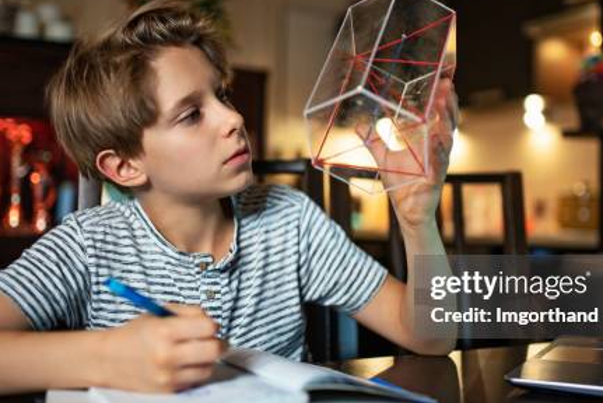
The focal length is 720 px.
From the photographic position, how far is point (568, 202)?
11.0 ft

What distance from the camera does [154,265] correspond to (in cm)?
99

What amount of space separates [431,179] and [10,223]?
200cm

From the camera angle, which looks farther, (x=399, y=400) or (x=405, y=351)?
(x=405, y=351)

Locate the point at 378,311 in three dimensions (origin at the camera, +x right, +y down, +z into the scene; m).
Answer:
(0.11, 0.16, 1.05)

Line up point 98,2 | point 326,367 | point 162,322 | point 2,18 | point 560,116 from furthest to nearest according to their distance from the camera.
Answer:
1. point 98,2
2. point 560,116
3. point 2,18
4. point 326,367
5. point 162,322

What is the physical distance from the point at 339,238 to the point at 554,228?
2.76m

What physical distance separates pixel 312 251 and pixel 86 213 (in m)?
0.33

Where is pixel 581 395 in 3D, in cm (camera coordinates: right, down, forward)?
(27, 19, 70)

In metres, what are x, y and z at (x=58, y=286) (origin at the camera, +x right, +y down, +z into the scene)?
(-0.29, 0.10, 0.88)

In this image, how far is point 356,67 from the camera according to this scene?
670mm

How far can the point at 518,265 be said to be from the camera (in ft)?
3.33

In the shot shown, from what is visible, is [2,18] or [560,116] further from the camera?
[560,116]

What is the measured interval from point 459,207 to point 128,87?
632 millimetres

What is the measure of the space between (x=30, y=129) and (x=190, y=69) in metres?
1.78

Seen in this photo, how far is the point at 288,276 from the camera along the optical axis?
42.3 inches

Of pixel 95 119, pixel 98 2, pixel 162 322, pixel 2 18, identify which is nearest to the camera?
pixel 162 322

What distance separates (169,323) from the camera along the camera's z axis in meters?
0.59

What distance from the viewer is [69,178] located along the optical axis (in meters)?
2.69

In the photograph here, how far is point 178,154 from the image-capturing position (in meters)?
0.96

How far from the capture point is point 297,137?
4855 mm

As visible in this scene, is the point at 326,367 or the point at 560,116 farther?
the point at 560,116

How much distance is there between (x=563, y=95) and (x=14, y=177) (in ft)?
8.04
